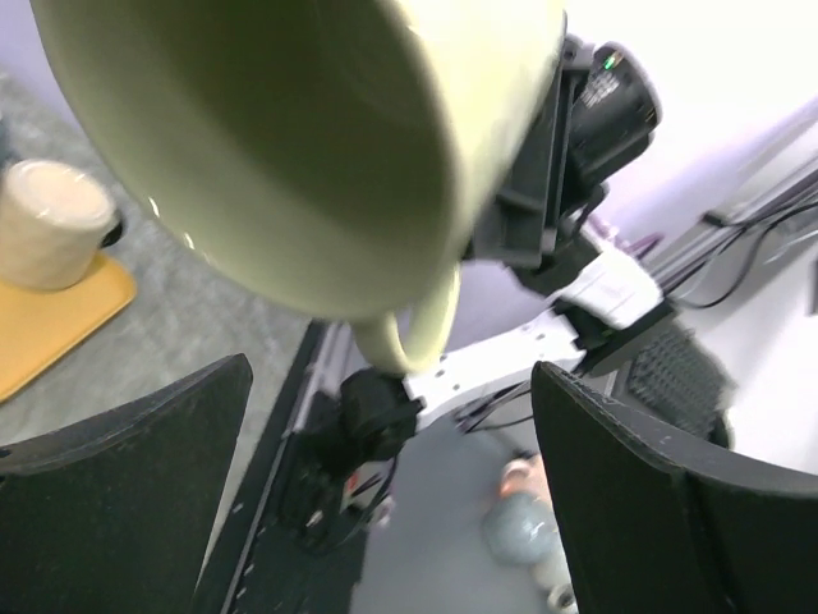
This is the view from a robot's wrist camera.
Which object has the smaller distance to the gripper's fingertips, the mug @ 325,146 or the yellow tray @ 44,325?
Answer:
the mug
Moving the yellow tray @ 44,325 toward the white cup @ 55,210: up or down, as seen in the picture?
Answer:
up
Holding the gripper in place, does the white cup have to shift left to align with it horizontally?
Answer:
nope
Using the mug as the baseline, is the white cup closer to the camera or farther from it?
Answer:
farther
